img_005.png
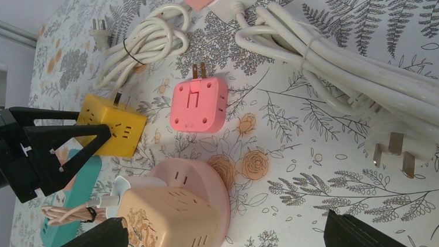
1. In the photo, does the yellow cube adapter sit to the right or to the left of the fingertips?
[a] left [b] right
[a]
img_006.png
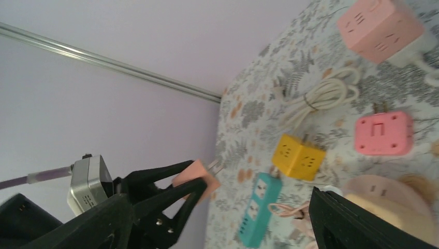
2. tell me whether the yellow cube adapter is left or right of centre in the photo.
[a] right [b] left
[a]
